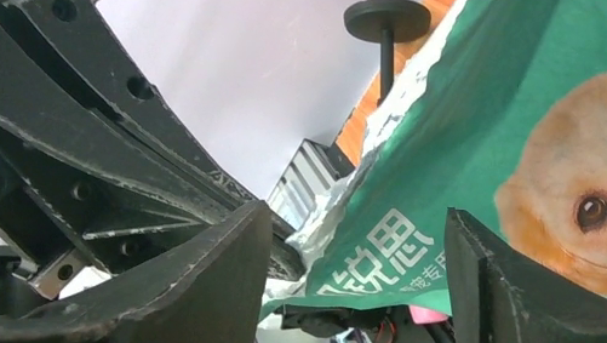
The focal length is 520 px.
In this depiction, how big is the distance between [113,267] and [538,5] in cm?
17.2

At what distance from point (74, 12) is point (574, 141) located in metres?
0.16

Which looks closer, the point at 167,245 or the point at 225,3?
the point at 167,245

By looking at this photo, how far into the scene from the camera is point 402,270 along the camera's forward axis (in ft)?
0.58

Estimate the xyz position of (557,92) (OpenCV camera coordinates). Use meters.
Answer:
(0.072, -0.022, 0.138)

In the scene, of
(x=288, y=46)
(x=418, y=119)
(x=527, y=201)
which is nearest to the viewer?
(x=418, y=119)

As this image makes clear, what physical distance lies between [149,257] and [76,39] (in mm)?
84

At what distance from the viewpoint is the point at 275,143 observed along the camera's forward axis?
821mm

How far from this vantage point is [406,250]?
0.17 metres

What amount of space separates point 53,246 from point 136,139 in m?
0.06

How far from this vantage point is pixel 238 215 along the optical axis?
13.5 centimetres

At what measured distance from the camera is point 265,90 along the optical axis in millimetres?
762

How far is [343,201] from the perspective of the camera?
15.9 centimetres

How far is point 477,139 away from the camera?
14.9 cm

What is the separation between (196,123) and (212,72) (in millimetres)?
82

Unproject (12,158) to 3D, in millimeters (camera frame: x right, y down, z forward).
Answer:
(-91, -4, 178)

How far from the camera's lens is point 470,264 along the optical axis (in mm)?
98

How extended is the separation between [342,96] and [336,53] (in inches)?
2.91

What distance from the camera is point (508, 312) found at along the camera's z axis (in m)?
0.07

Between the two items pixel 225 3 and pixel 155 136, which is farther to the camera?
pixel 225 3

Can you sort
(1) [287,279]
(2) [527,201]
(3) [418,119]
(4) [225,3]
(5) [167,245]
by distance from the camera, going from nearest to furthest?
(3) [418,119] → (2) [527,201] → (1) [287,279] → (5) [167,245] → (4) [225,3]

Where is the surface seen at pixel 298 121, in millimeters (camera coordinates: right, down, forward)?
(-5, -77, 812)
